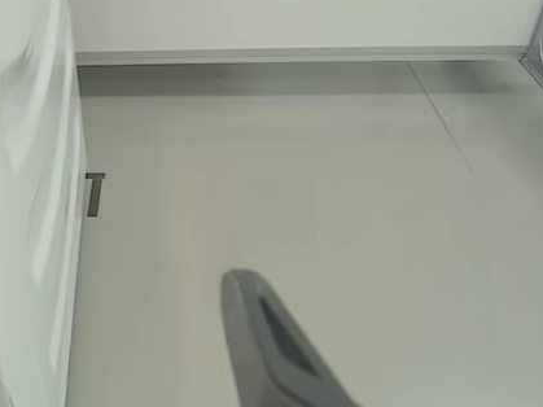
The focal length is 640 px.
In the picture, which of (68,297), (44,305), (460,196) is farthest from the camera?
(460,196)

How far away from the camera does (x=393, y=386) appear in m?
0.572

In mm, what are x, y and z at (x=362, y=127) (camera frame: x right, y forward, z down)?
(105, 861, -93)

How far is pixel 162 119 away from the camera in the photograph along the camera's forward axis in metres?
0.824

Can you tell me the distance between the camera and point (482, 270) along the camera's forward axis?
0.695 meters

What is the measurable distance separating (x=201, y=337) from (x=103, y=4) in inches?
16.94

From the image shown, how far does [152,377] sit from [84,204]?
0.744 feet

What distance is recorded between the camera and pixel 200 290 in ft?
2.018

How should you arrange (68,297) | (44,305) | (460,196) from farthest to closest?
1. (460,196)
2. (68,297)
3. (44,305)

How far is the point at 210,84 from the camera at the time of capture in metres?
0.902

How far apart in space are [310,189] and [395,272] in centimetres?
13.7

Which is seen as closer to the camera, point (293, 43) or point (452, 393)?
point (452, 393)

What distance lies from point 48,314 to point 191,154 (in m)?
0.386

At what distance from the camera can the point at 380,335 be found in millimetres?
613

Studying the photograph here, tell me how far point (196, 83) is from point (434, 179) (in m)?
0.328

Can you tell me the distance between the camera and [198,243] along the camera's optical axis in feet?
2.183

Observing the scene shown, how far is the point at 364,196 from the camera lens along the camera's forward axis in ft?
2.486

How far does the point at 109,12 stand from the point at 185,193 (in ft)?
0.821

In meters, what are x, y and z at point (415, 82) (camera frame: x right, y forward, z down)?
(0.183, 0.959, -0.162)

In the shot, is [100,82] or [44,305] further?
[100,82]

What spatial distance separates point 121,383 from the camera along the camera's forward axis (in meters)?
0.520

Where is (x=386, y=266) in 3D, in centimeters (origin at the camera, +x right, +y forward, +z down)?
(10.6, 67.9, 6.1)
